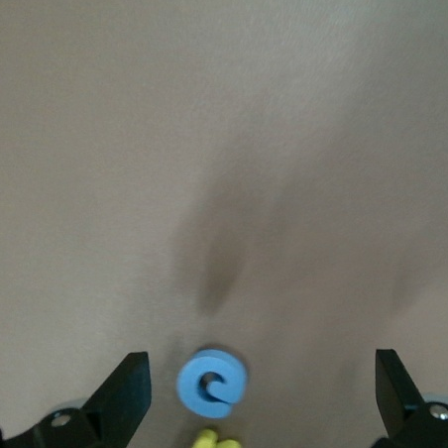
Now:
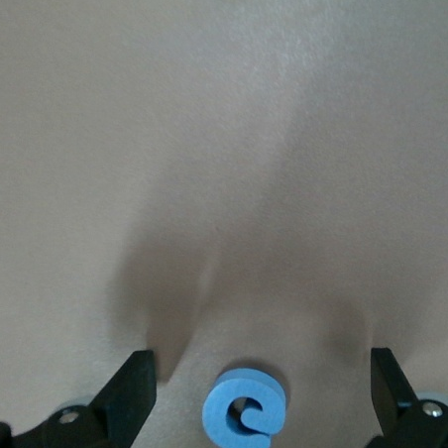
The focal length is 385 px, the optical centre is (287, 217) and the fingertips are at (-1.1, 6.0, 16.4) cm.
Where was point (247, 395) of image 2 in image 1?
[214, 371]
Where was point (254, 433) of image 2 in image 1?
[217, 401]
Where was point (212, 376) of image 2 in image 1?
[189, 352]
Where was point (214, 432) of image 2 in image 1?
[185, 397]
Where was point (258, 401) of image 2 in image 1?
[222, 377]
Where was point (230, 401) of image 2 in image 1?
[201, 374]
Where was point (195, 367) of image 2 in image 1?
[175, 344]
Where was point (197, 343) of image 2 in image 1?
[179, 326]
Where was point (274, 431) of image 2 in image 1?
[233, 401]
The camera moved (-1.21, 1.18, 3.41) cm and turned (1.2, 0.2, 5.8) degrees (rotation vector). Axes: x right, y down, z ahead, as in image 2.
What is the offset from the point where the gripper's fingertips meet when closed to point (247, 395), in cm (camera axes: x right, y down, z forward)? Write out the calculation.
Match in image 1: (214, 371)
Lens distortion: small
Corrected for the turn = (214, 371) rotated by (-1.2, -0.2, -5.8) degrees = (228, 387)
Parallax in x = 228 - 247 = -19 px
Pixels from centre = 228 - 287 = -59 px
Depth = (focal length × move right - pixels from centre × move ahead) / parallax = (385 × (-1.21) - (-59) × 3.41) / (-19) = (-465.85 - (-201.19)) / (-19) = -264.66 / (-19) = 13.9 cm
Right of the camera = (x - centre x) × depth / focal length = (247 - 287) × 13.9 / 385 = -1.4 cm
Down from the camera = (y - centre y) × depth / focal length = (395 - 217) × 13.9 / 385 = 6.4 cm
Offset = (right, down, depth) - fingertips = (-1.4, 6.4, 13.9) - (-1.1, 6.0, 16.4) = (-0.3, 0.4, -2.5) cm
Would the fingertips close on that exact spot? maybe
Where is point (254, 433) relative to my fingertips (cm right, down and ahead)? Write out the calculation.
Match in image 1: (217, 401)
Lens distortion: small
Corrected for the turn = (217, 401) rotated by (-1.2, -0.2, -5.8) degrees = (234, 417)
Parallax in x = 234 - 254 = -20 px
Pixels from centre = 234 - 287 = -53 px
Depth = (focal length × move right - pixels from centre × move ahead) / parallax = (385 × (-1.21) - (-53) × 3.41) / (-20) = (-465.85 - (-180.73)) / (-20) = -285.12 / (-20) = 14.3 cm
Right of the camera = (x - centre x) × depth / focal length = (254 - 287) × 14.3 / 385 = -1.2 cm
Down from the camera = (y - centre y) × depth / focal length = (433 - 217) × 14.3 / 385 = 8.0 cm
Offset = (right, down, depth) - fingertips = (-1.2, 8.0, 14.3) - (-1.1, 6.0, 16.4) = (-0.1, 2.0, -2.1) cm
Would the fingertips close on that exact spot? no
